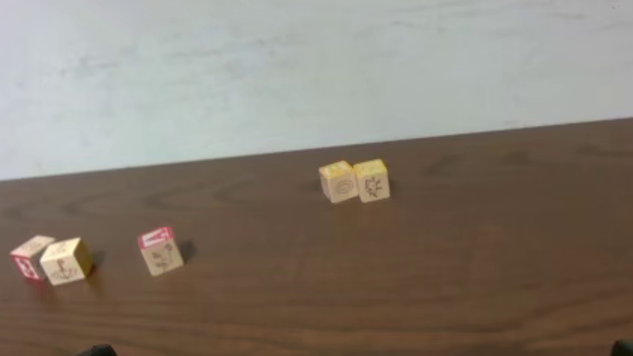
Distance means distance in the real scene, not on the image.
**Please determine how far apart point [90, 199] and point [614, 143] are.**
23.9in.

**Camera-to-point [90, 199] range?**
24.5in.

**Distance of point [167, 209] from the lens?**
21.9in.

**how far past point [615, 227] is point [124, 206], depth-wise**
8.4in.

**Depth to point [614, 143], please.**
19.4in.

